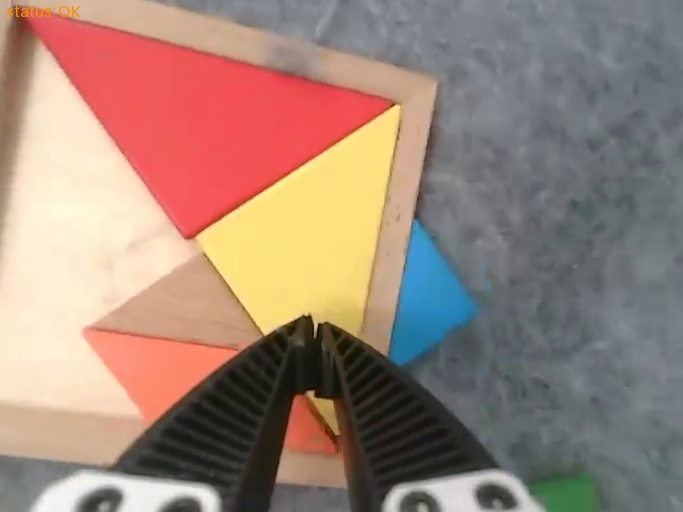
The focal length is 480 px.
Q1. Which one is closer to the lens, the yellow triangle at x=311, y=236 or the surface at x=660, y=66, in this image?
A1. the yellow triangle at x=311, y=236

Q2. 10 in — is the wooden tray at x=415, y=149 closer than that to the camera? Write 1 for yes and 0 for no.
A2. 1

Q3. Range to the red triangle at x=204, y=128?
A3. 5.0 in

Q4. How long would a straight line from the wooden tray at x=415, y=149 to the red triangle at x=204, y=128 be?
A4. 2.3 in

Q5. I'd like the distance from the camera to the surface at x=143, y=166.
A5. 4.9 in

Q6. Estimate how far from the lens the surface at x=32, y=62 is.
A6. 5.0 in

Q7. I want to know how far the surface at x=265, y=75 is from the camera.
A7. 5.1 in

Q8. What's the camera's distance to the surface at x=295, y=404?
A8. 5.2 in

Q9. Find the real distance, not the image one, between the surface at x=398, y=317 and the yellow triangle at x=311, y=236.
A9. 1.4 in

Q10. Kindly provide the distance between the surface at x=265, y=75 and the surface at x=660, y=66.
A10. 5.1 in

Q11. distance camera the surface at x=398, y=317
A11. 5.4 in

